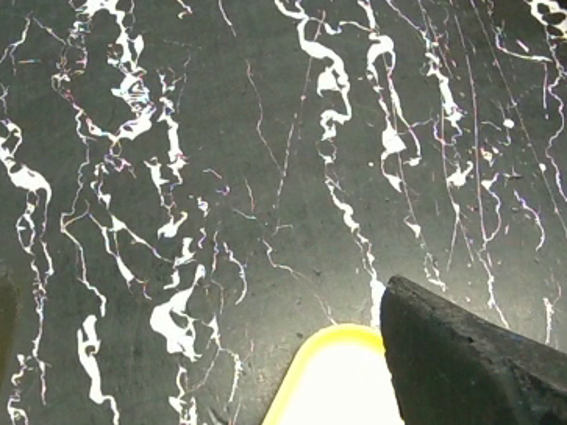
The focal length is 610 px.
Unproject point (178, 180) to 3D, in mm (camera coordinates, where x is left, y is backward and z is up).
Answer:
(69, -400, 21)

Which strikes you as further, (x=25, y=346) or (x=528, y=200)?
(x=528, y=200)

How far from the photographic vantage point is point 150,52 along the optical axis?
0.434 meters

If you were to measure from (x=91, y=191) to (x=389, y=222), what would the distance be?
0.194 meters

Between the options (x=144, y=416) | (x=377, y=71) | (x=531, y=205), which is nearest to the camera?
(x=144, y=416)

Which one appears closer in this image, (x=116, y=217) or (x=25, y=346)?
(x=25, y=346)

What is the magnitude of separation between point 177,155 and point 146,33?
0.337 ft

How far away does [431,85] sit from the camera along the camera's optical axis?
439 millimetres

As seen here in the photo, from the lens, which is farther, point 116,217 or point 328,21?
point 328,21

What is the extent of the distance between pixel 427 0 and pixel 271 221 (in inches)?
8.22

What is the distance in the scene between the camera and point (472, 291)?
38.8 centimetres

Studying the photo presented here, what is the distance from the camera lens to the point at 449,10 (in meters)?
0.463

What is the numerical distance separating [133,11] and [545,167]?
30.6cm

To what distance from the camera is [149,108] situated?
0.417 metres

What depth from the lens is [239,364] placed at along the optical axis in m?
0.361

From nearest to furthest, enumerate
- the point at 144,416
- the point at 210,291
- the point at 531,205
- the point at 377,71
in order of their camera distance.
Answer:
1. the point at 144,416
2. the point at 210,291
3. the point at 531,205
4. the point at 377,71

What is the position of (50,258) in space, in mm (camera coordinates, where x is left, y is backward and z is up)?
(148, -374, -29)

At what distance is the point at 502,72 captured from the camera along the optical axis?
0.447m

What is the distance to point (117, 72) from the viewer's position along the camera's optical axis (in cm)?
42.6

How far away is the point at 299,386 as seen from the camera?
0.356m

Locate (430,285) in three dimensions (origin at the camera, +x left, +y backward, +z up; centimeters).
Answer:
(-8.8, -38.8, -4.4)

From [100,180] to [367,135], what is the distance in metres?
0.181

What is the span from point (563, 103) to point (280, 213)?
0.686 ft
